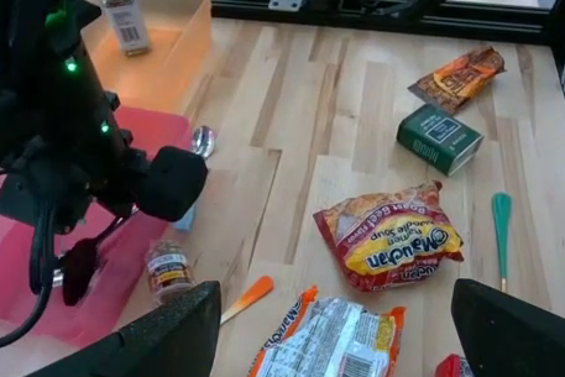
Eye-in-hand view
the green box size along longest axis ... 89 mm
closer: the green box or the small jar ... the small jar
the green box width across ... 63 mm
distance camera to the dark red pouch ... 547 mm
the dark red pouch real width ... 61 mm
